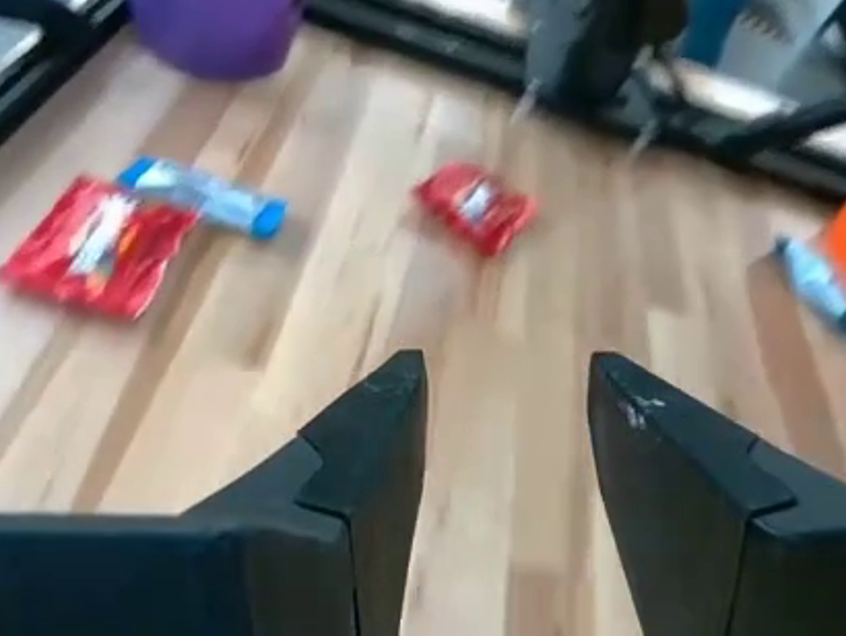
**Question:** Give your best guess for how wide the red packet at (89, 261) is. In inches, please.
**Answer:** 2.7 in.

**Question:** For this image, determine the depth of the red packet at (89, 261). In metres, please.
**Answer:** 0.335 m.

